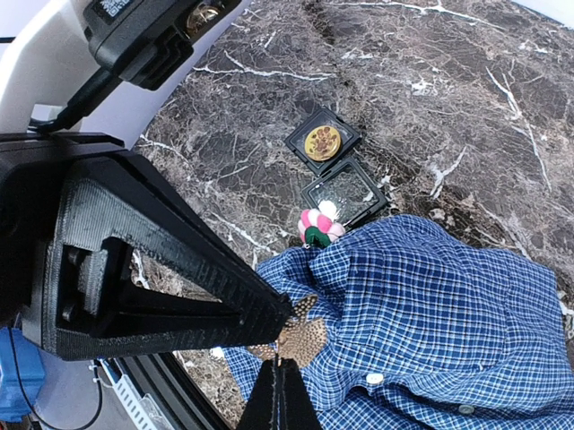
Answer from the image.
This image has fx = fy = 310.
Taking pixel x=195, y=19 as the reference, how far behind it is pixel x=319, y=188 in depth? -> Approximately 260 millimeters
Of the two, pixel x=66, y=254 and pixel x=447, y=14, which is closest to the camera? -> Pixel x=66, y=254
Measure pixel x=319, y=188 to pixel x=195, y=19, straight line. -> Approximately 271 millimeters
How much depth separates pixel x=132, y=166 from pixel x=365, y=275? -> Approximately 58 millimeters
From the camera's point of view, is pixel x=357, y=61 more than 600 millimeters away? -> No
